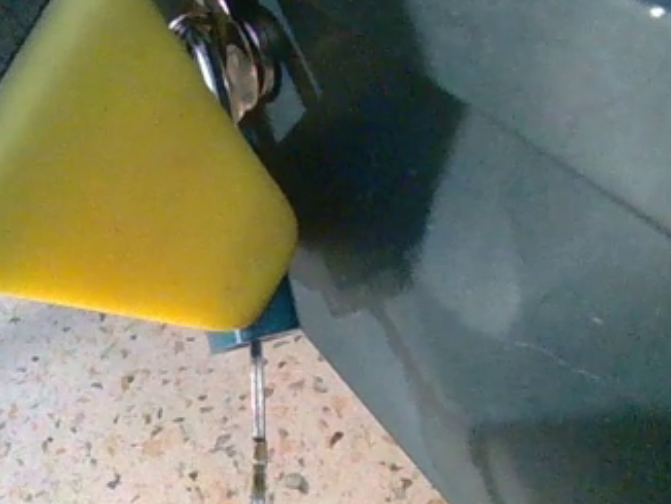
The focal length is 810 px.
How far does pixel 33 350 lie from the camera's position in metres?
0.210

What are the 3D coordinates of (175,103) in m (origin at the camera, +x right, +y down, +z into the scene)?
(-0.016, -0.015, 0.078)

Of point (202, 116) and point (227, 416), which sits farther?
point (227, 416)

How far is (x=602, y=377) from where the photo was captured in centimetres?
7.4

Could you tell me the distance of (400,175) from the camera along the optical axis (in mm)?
90

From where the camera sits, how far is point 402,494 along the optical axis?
0.156 metres

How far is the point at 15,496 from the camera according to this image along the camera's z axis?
0.606 feet

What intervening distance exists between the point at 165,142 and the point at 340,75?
22 mm

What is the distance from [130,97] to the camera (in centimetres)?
7.5

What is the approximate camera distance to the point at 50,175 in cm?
7.2

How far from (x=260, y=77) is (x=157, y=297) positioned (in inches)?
1.26

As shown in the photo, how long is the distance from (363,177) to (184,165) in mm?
25

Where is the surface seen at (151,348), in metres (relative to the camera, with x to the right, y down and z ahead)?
(-0.046, 0.024, 0.197)

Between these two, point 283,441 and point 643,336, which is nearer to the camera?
point 643,336

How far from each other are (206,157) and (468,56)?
0.103 feet

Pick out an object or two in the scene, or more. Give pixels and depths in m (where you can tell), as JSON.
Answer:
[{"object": "padlock", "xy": [262, 330], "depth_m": 0.098}, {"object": "box wall", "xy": [579, 266], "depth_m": 0.071}, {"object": "key", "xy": [260, 439]}]

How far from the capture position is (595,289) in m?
0.070

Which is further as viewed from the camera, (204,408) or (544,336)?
(204,408)
